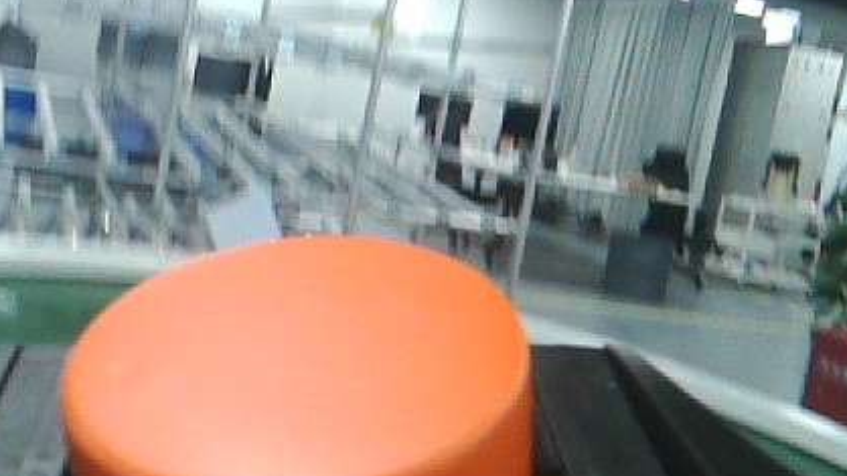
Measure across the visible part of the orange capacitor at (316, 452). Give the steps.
Physical span ≈ 4.3 cm
Edges: (71, 452), (531, 452)
Span in pixels = 531 − 71 = 460 px
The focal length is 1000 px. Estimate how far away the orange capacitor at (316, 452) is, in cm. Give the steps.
Depth = focal length × physical span ÷ span in pixels = 1000 × 4.3 ÷ 460 = 9.3 cm
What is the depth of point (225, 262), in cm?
11.5
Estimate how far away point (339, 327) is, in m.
0.102
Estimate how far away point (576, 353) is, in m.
0.117
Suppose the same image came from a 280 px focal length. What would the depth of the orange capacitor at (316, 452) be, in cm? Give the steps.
Depth = focal length × physical span ÷ span in pixels = 280 × 4.3 ÷ 460 = 2.6 cm
